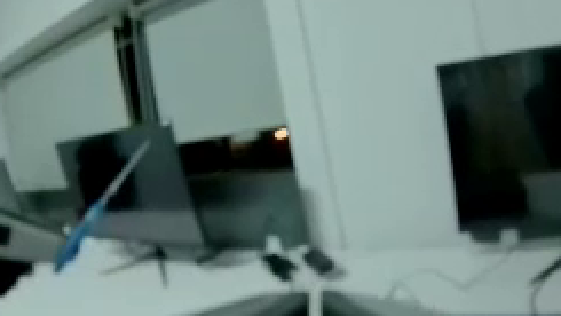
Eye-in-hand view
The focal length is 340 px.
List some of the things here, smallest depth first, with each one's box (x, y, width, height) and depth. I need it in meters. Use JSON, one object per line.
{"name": "black computer monitor", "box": [57, 124, 149, 126], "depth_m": 0.925}
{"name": "black computer monitor", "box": [181, 128, 130, 122], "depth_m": 1.010}

